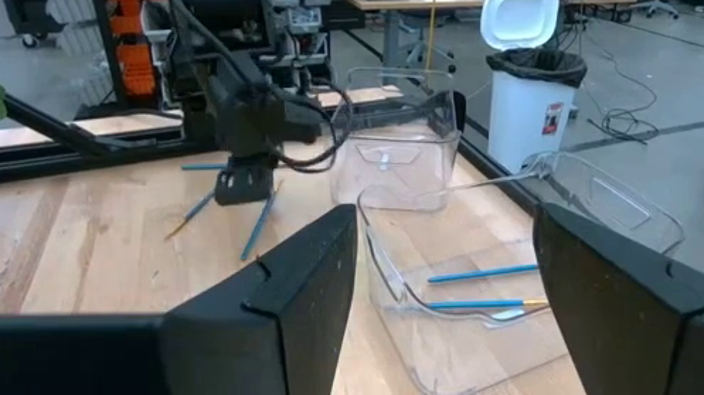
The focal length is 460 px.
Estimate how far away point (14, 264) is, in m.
0.47
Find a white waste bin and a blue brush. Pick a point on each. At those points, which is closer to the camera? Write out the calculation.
White waste bin: pixel (537, 74), depth ~ 203.4 cm
Blue brush: pixel (480, 273), depth ~ 48.0 cm
Comparison: 48.0 < 203.4
Closer: blue brush
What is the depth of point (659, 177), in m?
2.37
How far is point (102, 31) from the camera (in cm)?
245.0
